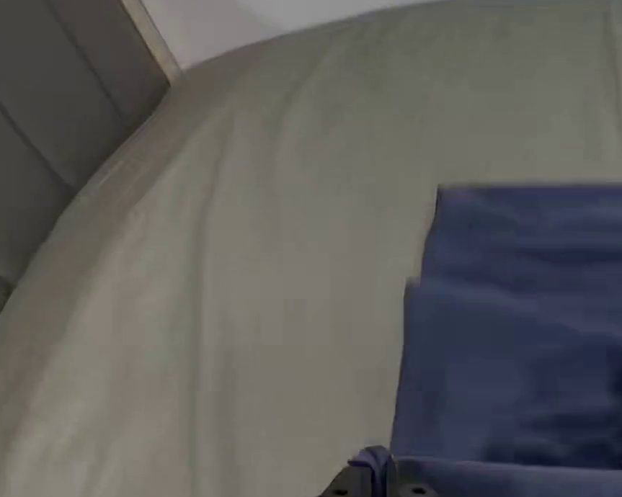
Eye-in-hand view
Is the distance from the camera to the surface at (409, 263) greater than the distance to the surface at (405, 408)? yes
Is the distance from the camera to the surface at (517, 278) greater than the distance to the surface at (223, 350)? no
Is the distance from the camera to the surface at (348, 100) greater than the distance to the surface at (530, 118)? yes
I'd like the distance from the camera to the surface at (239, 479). about 6.6 inches
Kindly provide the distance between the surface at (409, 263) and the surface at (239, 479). about 5.4 inches
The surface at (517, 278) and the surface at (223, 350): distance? about 6.3 inches
